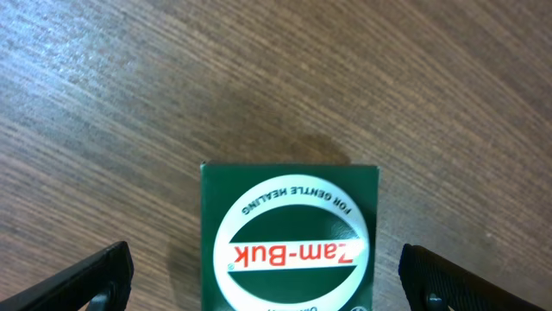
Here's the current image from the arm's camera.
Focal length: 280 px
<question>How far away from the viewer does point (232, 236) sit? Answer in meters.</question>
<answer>I'd estimate 0.094 m.</answer>
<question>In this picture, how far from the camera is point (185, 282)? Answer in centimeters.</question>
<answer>Somewhere near 12.0 cm.</answer>
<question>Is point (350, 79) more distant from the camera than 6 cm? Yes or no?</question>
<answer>Yes.</answer>
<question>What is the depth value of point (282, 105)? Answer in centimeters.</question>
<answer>About 12.3 cm from the camera.</answer>
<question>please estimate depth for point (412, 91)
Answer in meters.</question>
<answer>I'd say 0.132 m.</answer>
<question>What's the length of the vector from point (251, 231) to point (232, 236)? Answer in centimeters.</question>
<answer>Looks like 0.7 cm.</answer>
